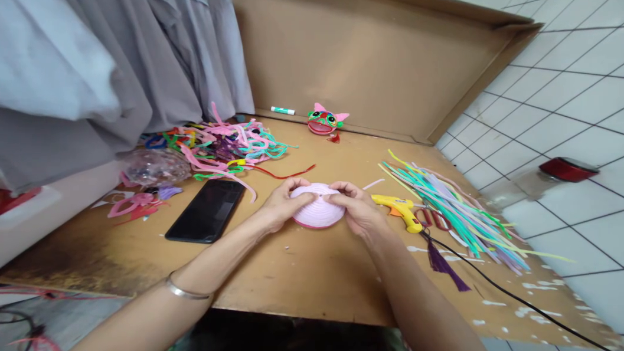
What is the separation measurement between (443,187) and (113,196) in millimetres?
742

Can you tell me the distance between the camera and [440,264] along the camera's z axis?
1.121ft

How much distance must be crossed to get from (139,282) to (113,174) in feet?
0.83

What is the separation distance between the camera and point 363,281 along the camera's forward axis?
29.4 centimetres

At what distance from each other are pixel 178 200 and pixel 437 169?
0.76 meters

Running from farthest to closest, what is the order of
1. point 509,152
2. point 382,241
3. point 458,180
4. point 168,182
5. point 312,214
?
point 458,180, point 509,152, point 168,182, point 312,214, point 382,241

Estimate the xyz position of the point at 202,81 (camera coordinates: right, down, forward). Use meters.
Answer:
(-0.240, -0.270, 0.399)

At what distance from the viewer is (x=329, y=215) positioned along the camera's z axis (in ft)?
0.97

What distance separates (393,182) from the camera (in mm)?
521

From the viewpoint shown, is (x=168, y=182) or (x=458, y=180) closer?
(x=168, y=182)

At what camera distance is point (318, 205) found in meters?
0.29

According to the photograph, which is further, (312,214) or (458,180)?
(458,180)

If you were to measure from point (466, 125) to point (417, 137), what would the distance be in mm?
163

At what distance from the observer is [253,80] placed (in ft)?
2.30

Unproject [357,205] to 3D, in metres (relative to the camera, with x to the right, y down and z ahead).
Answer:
(0.063, 0.056, 0.260)

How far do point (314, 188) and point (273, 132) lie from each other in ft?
1.49

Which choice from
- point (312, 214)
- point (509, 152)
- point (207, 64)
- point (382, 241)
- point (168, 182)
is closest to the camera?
point (382, 241)

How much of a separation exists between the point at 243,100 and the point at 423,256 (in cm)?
68.4

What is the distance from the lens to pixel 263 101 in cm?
73.2

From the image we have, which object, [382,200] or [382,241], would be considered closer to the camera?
[382,241]

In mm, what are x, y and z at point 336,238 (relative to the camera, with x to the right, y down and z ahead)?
(45, 156, 344)

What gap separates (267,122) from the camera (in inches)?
27.66

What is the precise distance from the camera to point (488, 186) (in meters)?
0.55
